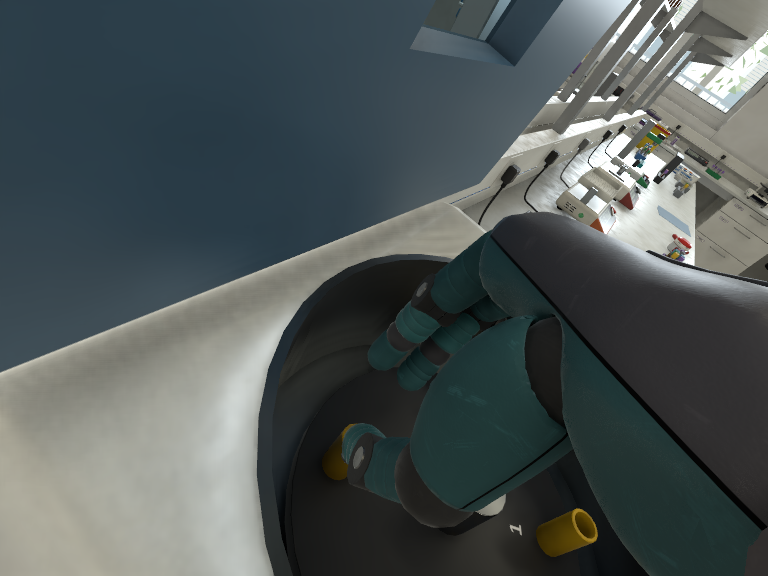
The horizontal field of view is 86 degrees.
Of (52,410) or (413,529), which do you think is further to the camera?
(413,529)

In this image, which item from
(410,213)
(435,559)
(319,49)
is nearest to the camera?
(319,49)

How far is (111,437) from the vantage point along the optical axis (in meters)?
0.164

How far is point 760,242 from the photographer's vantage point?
4008 millimetres

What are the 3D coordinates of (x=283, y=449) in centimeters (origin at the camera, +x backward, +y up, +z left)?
(-31.7, -12.4, 7.7)

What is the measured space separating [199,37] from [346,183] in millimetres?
114

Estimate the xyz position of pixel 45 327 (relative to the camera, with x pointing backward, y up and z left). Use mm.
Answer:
(-132, -13, 108)

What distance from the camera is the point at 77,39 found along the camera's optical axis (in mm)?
78

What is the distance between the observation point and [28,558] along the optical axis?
0.137m

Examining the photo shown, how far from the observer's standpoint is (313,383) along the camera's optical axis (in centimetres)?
36.8

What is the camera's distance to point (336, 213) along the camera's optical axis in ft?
0.740

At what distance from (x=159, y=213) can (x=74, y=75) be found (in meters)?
0.051

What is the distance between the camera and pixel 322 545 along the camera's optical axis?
267 mm

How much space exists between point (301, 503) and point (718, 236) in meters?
5.234

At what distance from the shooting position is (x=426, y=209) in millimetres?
420

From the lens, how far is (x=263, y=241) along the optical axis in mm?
191

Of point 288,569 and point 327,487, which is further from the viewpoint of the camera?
point 327,487

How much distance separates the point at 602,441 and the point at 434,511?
0.167 ft

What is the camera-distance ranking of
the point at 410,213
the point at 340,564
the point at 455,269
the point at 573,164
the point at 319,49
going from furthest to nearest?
the point at 573,164 → the point at 410,213 → the point at 340,564 → the point at 455,269 → the point at 319,49

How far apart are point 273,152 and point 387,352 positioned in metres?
0.090

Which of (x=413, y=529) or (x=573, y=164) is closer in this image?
(x=413, y=529)

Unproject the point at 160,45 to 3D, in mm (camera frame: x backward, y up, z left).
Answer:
(-89, 52, 48)

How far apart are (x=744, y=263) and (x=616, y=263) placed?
17.704 ft
